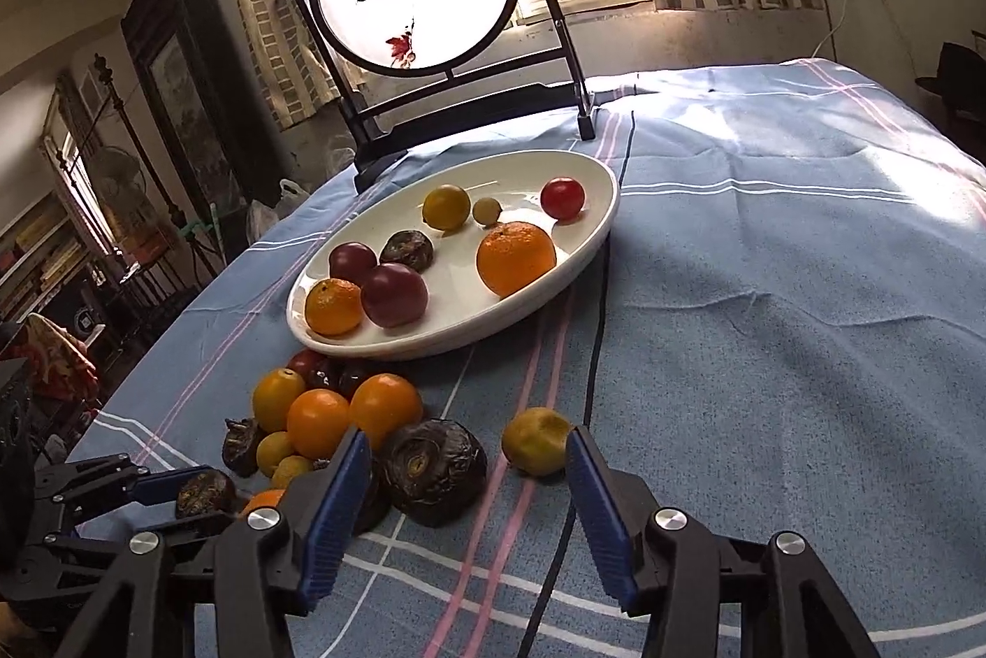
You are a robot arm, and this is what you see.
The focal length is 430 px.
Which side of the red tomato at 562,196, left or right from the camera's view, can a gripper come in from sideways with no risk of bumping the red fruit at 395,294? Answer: Right.
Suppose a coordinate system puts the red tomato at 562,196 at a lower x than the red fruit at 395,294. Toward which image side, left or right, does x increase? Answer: Left.
